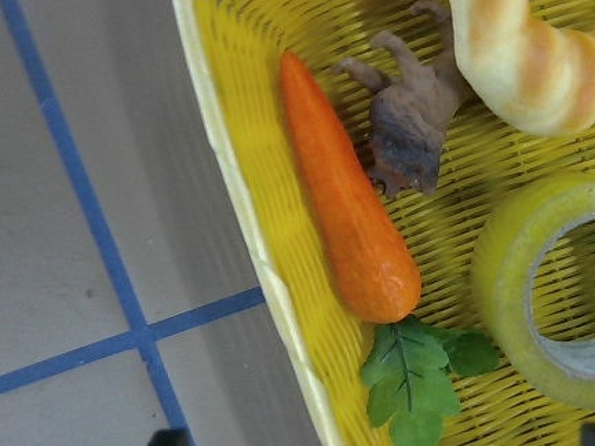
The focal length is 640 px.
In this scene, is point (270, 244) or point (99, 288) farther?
point (99, 288)

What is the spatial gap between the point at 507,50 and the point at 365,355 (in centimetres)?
16.7

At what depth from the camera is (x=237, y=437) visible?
0.37 meters

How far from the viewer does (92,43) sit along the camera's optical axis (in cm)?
34.1

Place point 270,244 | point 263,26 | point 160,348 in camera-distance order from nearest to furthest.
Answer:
point 270,244, point 263,26, point 160,348

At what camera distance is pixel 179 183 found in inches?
13.80

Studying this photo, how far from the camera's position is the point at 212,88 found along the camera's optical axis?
283mm

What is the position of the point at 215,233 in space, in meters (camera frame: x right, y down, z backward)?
(-0.045, 0.006, -0.354)

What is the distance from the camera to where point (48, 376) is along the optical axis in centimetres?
37.1

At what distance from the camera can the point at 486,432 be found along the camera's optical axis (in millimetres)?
361

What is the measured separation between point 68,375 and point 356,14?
25.4 centimetres

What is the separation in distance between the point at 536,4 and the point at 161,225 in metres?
0.23

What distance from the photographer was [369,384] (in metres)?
0.33

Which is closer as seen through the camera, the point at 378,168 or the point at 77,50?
the point at 378,168

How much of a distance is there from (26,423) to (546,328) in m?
0.30

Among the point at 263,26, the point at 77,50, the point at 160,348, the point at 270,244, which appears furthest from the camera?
the point at 160,348

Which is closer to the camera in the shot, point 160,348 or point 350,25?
point 350,25

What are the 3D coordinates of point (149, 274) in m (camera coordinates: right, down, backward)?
(-0.081, 0.028, -0.359)

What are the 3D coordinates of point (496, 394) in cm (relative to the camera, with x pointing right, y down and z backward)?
(11.2, 9.7, -35.8)

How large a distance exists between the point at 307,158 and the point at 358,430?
0.439 feet

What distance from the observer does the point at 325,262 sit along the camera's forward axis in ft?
1.08

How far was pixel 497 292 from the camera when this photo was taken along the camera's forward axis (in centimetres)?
29.9

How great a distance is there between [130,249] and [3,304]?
3.07 inches
